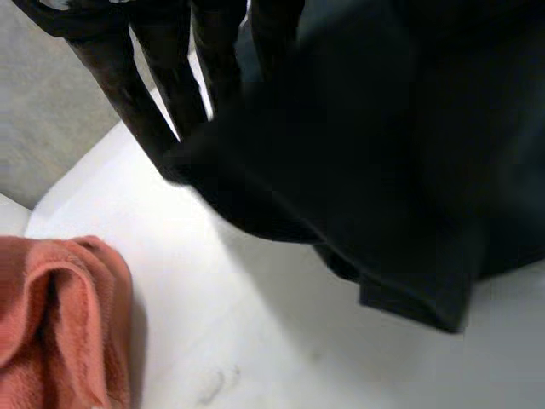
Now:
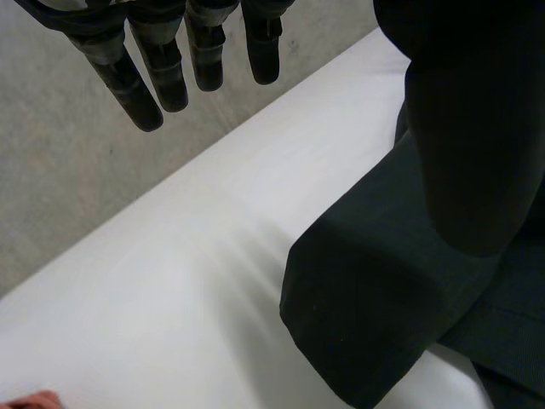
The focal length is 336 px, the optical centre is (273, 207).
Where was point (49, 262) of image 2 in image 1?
[84, 155]
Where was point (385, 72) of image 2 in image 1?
out of view
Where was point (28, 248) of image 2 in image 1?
[60, 141]
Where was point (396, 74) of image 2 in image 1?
out of view
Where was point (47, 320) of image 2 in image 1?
[88, 198]
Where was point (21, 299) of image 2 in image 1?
[64, 188]
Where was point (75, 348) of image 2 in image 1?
[117, 214]
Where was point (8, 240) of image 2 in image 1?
[40, 133]
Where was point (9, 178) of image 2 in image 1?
[24, 62]
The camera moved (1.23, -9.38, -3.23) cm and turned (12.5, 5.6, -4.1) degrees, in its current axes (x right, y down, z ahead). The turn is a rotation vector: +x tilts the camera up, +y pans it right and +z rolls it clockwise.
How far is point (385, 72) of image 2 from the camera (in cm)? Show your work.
Same point in image 1: out of view, so can't triangulate
Depth by eye: about 62.9 cm
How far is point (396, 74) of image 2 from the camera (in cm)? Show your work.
Same point in image 1: out of view, so can't triangulate
Depth by eye: about 61.5 cm
